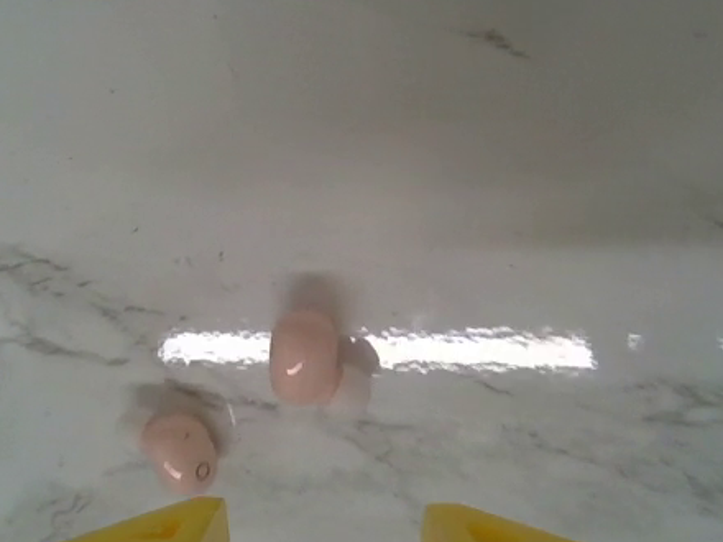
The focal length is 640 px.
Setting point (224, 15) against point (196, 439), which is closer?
point (224, 15)

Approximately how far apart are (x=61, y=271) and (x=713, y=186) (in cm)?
14.0

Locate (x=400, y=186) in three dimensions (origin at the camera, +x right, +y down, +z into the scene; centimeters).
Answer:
(0.7, -1.7, 12.7)

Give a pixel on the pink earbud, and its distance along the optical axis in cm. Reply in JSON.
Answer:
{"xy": [303, 357], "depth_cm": 13.4}

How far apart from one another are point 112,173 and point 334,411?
7.4cm

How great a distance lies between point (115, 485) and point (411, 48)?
0.141m

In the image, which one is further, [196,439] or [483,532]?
[196,439]

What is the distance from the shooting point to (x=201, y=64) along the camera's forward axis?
0.410 feet

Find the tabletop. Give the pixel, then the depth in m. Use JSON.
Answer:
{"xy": [536, 130], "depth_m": 0.119}

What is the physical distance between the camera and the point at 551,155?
4.72 inches

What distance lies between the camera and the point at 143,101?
130 millimetres

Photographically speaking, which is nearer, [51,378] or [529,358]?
[529,358]

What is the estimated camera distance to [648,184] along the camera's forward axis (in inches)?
4.69

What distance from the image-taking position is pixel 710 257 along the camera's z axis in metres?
0.122

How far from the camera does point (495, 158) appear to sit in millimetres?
122

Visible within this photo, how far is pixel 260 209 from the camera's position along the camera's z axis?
13.5cm

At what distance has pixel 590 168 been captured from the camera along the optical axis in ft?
0.393

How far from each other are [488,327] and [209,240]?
0.063m

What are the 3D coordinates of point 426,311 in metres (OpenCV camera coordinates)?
(0.014, 0.009, 0.137)
